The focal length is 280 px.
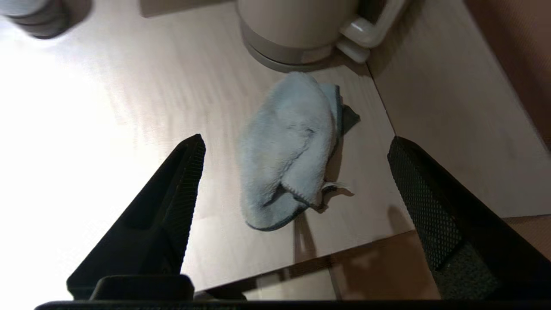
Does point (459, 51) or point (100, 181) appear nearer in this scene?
point (459, 51)

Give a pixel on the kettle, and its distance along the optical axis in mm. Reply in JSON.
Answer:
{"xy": [301, 26], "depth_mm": 280}

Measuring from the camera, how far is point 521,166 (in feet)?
0.618

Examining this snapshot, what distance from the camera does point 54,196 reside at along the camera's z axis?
30.7 cm

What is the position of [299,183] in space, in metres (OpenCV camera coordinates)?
(0.021, 0.025, 0.253)

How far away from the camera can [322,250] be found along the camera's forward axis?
29.4 cm

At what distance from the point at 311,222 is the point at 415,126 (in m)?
0.152

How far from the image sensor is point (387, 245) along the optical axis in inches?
11.88

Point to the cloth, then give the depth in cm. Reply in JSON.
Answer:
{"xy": [288, 151], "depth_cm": 26.9}

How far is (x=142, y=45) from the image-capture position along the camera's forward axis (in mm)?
365

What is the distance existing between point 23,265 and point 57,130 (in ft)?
0.496

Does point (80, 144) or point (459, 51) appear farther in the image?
point (80, 144)

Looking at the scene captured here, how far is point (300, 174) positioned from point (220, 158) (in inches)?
4.43

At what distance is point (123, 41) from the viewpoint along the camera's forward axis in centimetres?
36.6

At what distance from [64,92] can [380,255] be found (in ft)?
1.393

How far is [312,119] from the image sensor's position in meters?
0.252

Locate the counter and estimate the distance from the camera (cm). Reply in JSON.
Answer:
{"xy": [108, 108], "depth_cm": 33.9}

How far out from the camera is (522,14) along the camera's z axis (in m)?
0.180

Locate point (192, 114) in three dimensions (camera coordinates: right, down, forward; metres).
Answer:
(-0.103, -0.051, 0.338)
